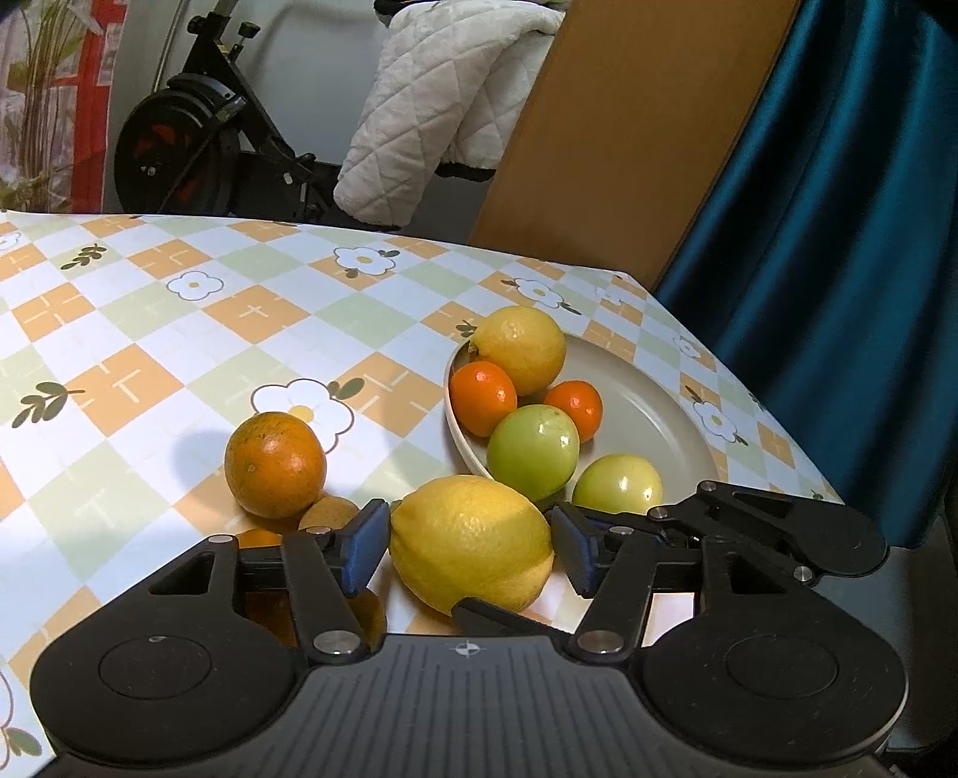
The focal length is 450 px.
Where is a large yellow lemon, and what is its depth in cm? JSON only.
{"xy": [467, 536], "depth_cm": 14.3}
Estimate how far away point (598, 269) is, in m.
0.620
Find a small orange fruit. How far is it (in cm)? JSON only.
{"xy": [576, 398], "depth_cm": 25.2}
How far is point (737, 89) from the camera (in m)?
0.448
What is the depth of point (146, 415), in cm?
18.2
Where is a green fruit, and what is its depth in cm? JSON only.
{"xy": [533, 447], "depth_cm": 20.7}
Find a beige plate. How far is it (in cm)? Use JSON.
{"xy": [643, 422], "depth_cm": 31.4}
